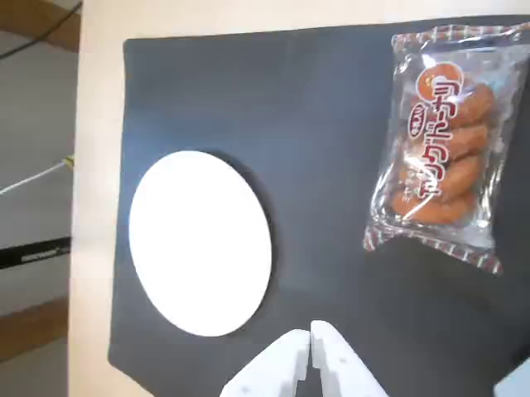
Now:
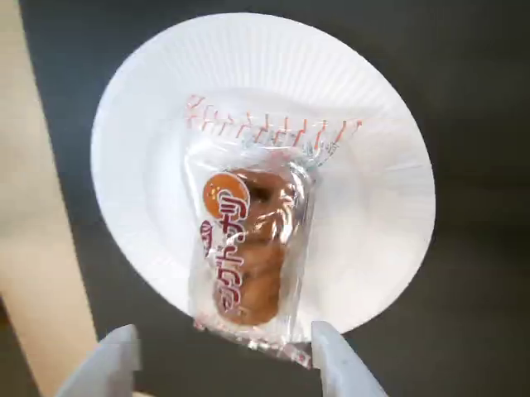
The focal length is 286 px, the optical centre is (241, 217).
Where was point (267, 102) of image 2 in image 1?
[192, 189]
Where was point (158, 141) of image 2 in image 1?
[145, 205]
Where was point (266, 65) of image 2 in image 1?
[190, 171]
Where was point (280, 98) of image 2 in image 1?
[197, 188]
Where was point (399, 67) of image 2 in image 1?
[250, 177]
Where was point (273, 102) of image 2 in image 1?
[195, 189]
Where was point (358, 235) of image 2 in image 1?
[238, 272]
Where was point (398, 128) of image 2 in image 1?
[248, 208]
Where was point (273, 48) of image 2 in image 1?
[193, 164]
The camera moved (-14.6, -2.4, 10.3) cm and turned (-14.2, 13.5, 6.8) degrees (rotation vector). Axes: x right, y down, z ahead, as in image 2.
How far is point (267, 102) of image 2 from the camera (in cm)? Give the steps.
Match in image 1: (192, 189)
Lens distortion: small
With the camera's turn undone = (192, 189) rotated by (14.2, -13.5, -6.8) degrees = (105, 120)
Shift in x = 105 - 267 = -162 px
Pixels from centre = 105 - 241 = -136 px
Depth = (focal length · move right - pixels from centre · move ahead) / shift = (286 · (-14.6) - (-136) · 10.3) / (-162) = (-4175.6 - (-1400.8)) / (-162) = -2774.8 / (-162) = 17.1 cm
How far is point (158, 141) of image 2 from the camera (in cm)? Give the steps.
Match in image 1: (145, 205)
Lens distortion: small
With the camera's turn undone = (145, 205) rotated by (14.2, -13.5, -6.8) degrees = (50, 144)
Shift in x = 50 - 158 = -108 px
Pixels from centre = 50 - 241 = -191 px
Depth = (focal length · move right - pixels from centre · move ahead) / shift = (286 · (-14.6) - (-191) · 10.3) / (-108) = (-4175.6 - (-1967.3)) / (-108) = -2208.3 / (-108) = 20.4 cm
